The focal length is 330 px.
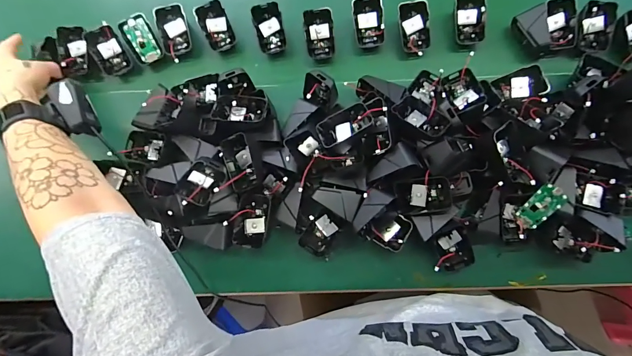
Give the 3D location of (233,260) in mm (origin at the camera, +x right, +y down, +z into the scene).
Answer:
(-113, 113, 469)

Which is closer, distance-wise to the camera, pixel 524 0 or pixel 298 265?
pixel 298 265

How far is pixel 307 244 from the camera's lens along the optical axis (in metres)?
0.459

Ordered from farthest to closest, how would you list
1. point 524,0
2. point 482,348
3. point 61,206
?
point 524,0 → point 61,206 → point 482,348

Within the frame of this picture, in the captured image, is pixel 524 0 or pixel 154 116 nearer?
pixel 154 116

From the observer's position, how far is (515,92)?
45.0 cm

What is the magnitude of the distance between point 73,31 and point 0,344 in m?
0.464

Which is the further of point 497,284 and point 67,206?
point 497,284

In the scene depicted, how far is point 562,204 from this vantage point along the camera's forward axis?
39.9 centimetres

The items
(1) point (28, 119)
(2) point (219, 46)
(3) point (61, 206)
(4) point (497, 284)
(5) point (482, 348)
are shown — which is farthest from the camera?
(2) point (219, 46)

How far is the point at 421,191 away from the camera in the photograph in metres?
0.430

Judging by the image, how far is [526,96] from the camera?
0.439 metres

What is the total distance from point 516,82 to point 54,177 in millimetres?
554

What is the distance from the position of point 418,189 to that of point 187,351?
1.043ft

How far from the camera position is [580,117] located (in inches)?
15.56

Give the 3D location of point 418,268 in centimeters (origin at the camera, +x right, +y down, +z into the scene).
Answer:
(13.8, 12.2, 44.5)

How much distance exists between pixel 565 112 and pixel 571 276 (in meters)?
0.214

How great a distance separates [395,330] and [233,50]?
1.506ft

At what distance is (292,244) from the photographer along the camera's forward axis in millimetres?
469

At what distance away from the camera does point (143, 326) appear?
0.227m

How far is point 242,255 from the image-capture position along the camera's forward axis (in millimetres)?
469

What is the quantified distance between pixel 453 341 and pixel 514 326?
0.192 ft

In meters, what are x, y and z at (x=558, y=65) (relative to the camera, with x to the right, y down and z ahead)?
(0.360, -0.166, 0.475)
